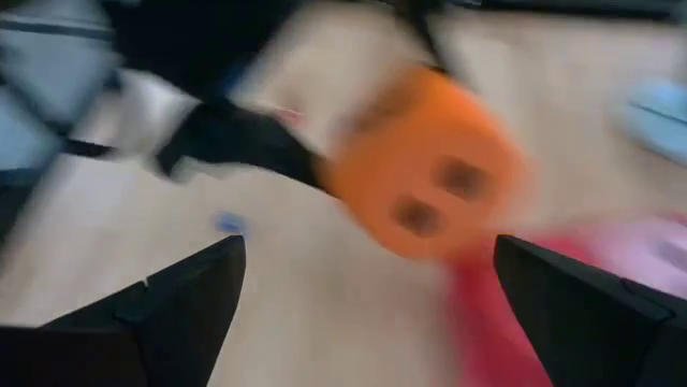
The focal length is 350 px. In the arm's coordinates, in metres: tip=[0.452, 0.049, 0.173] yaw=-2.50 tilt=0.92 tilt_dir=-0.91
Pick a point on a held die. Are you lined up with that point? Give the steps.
Held die: at (429, 177)
Spot straight below the gripper: (363, 344)
Offset right in the image ≈ 0.030 m
Offset up in the image ≈ 0.052 m
Image right, in the arm's axes = (cos(yaw), sin(yaw)) = (cos(-2.50), sin(-2.50)) = (-0.801, -0.598)
Image up, in the arm's axes = (-sin(yaw), cos(yaw)) = (0.598, -0.801)
Move = offset right × image right + offset up × image up = 0.030 × (-0.801, -0.598) + 0.052 × (0.598, -0.801) = (0.007, -0.060) m
Target = tip + move = (0.452, 0.049) + (0.007, -0.060) = (0.459, -0.011) m
Length of the move = √(0.007² + (-0.060)²) = 0.060 m
Lined up (within 0.02 m)? 0.060 ≥ 0.02, so no
